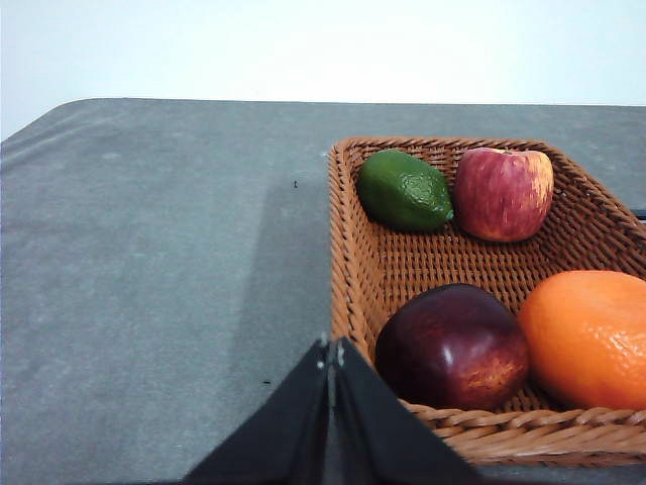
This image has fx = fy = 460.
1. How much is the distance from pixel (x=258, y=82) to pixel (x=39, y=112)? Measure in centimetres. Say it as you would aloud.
Thirty-four centimetres
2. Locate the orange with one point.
(x=590, y=335)
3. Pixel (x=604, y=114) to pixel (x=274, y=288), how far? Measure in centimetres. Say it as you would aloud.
Sixty-one centimetres
